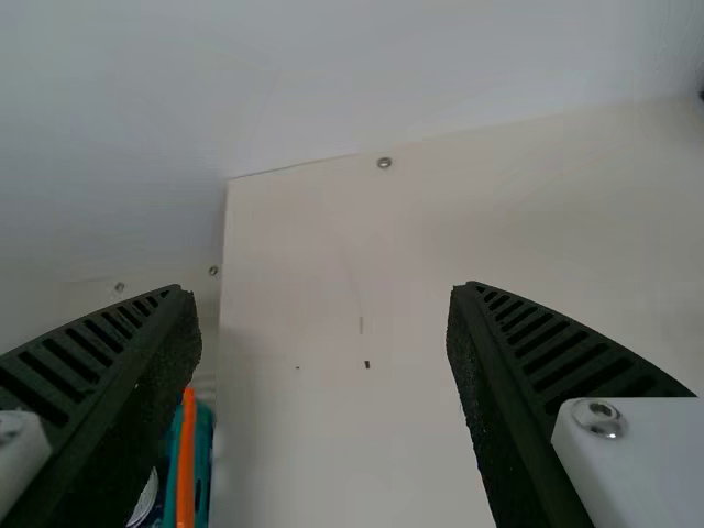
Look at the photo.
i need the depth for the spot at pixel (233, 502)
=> Approximately 31.3 cm
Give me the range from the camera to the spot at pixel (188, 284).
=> Approximately 58.9 cm
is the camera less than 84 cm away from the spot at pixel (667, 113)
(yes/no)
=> Yes
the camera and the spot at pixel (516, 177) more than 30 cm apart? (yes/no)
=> Yes
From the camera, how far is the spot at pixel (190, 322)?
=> Approximately 11.3 cm
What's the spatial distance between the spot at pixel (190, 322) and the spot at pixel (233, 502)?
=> Approximately 26.2 cm
